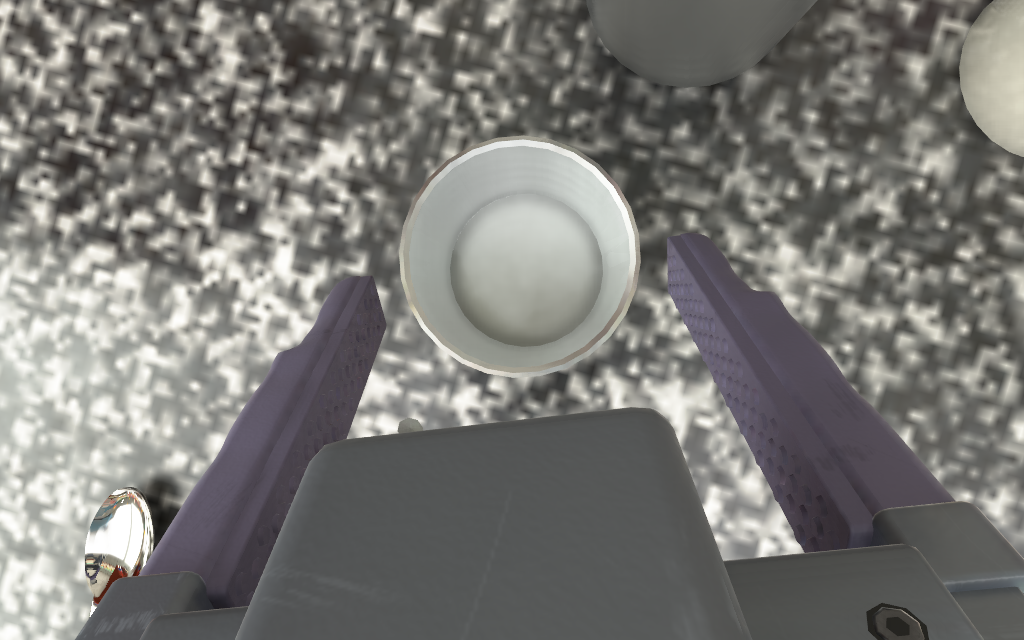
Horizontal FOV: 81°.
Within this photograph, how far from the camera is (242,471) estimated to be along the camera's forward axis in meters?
0.099

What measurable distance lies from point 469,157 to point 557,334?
0.083 metres

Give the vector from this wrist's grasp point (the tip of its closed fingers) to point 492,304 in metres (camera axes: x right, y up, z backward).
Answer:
(-0.010, -0.004, -0.066)

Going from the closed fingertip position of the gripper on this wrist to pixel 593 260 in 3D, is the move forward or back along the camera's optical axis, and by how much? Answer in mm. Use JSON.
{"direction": "forward", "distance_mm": 64}

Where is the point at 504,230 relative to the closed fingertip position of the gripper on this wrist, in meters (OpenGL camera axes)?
(-0.006, 0.024, -0.066)

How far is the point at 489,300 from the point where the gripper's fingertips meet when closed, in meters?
0.067

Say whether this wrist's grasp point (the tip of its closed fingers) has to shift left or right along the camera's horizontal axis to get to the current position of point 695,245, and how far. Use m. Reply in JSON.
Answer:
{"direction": "right", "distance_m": 0.044}

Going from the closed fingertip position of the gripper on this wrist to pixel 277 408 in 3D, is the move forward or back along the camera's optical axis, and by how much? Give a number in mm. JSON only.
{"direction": "back", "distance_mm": 55}

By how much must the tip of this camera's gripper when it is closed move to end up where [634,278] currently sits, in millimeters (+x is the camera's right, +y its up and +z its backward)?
(33, 2, -7)

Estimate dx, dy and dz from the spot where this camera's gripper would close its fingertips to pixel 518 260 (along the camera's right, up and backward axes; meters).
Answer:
(0.000, 0.013, -0.065)

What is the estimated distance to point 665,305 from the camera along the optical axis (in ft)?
0.769

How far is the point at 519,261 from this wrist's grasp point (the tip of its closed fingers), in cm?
6.7

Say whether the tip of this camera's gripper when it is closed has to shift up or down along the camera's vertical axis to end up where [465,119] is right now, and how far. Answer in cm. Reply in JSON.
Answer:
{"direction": "up", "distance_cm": 6.9}

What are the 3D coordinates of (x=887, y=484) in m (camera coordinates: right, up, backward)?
(0.049, -0.022, -0.078)

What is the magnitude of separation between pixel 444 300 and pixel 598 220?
0.203 ft

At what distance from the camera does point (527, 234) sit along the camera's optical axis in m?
0.233

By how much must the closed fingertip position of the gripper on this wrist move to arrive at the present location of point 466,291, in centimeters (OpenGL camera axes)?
(-2.1, 0.1, -6.7)

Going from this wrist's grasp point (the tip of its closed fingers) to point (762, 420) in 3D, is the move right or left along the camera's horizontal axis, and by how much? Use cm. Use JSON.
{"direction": "right", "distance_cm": 4.0}

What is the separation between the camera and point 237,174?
0.802ft

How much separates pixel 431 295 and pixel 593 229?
0.070 meters
